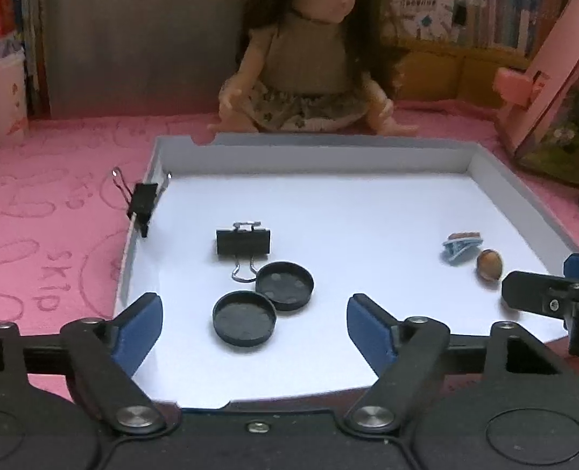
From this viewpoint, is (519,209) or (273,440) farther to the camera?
(519,209)

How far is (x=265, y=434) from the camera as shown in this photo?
0.060 metres

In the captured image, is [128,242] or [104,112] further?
[104,112]

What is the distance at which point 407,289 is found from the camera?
0.821 feet

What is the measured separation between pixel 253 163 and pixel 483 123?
0.361 meters

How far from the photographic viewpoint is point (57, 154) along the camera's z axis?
0.342m

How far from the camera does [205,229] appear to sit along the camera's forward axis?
0.893 ft

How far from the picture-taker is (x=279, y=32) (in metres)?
0.377

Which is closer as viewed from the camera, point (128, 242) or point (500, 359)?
point (500, 359)

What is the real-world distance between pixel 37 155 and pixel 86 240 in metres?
0.160

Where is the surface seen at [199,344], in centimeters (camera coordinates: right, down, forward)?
(-4.6, 5.8, 20.1)

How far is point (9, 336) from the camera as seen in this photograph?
0.080m

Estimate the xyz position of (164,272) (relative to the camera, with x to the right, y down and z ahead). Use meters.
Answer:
(-0.075, 0.024, 0.234)

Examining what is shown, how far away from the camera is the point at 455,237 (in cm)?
27.6

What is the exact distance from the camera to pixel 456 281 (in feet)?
0.851

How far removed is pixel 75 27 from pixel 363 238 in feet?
1.291

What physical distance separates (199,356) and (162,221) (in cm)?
11.4

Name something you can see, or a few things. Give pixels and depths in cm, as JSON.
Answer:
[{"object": "binder clip", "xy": [244, 242], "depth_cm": 24.9}, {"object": "white tray", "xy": [502, 182], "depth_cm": 33.0}]
